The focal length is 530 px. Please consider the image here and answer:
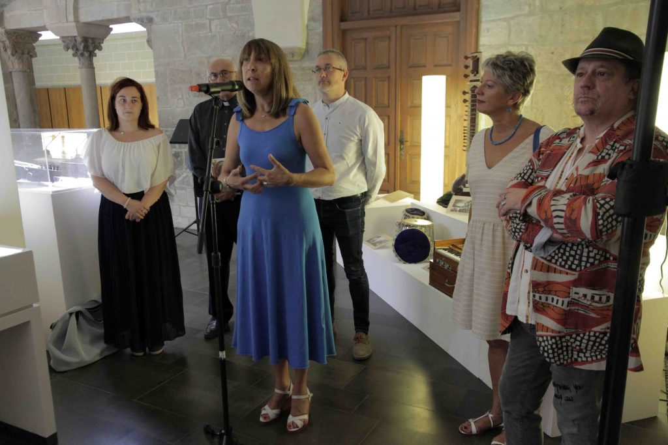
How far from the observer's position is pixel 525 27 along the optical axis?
505 cm

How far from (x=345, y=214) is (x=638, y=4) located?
11.2ft

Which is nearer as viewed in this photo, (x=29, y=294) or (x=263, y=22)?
(x=29, y=294)

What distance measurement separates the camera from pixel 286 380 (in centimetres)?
252

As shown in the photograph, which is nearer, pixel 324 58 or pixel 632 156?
pixel 632 156

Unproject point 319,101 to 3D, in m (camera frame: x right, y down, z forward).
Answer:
(-0.09, -0.76, 3.32)

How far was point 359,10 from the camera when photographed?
19.8ft

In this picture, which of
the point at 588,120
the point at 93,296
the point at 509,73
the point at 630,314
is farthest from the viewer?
the point at 93,296

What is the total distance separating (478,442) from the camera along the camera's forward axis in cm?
231

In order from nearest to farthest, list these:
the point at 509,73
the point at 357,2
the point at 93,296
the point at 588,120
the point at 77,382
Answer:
the point at 588,120, the point at 509,73, the point at 77,382, the point at 93,296, the point at 357,2

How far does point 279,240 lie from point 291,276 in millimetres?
159

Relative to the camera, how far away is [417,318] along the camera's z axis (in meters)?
3.62

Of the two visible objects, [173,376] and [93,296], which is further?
[93,296]

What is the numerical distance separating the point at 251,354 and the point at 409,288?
163 centimetres

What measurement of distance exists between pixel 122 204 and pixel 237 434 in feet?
4.72

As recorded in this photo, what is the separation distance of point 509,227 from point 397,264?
248 centimetres

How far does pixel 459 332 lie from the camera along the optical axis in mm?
3080

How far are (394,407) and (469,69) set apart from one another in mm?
3427

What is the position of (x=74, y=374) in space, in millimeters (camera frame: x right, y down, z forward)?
(-1475, 863, 3004)

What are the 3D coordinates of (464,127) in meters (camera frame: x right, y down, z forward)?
(1.20, -0.87, 4.85)

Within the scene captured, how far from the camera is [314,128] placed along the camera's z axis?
2176mm

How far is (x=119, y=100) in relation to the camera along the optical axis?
3016 millimetres

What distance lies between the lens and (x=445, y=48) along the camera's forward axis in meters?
5.74
